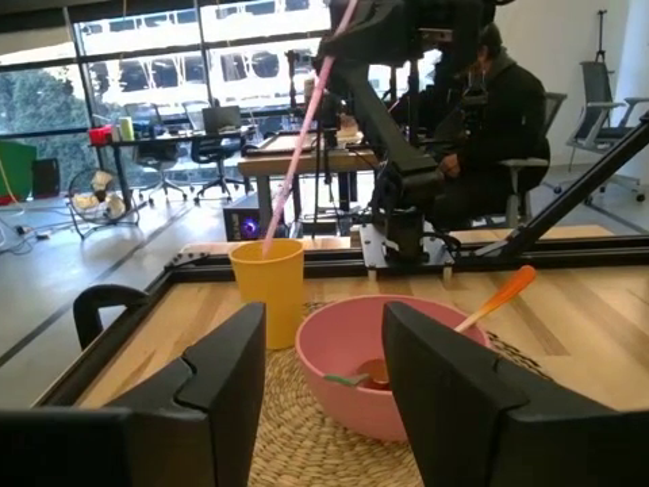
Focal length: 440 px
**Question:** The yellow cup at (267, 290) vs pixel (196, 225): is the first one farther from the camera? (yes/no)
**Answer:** no

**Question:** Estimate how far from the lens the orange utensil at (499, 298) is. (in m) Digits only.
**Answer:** 0.38

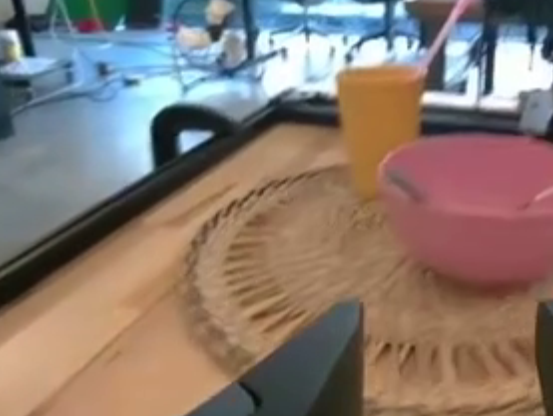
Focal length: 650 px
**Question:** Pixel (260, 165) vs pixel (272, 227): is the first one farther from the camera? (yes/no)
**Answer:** yes

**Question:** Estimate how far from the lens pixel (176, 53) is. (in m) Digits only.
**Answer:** 4.84

